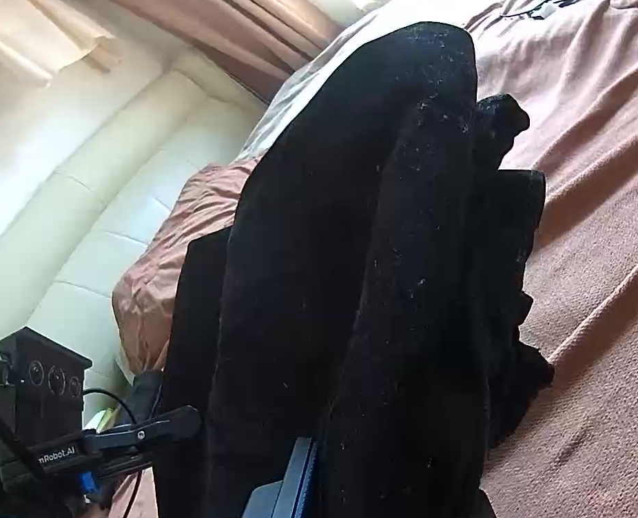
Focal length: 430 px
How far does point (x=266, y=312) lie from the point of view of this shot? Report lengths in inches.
The depth is 4.8 inches.

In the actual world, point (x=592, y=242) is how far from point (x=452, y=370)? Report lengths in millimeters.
Just about 138 millimeters.

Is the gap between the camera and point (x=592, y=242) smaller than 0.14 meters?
no

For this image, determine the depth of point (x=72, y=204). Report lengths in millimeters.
1210 millimeters.

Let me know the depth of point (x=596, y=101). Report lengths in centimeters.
Maybe 22.9 centimeters.

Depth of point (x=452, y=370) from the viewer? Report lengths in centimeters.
Its depth is about 8.3 centimeters.

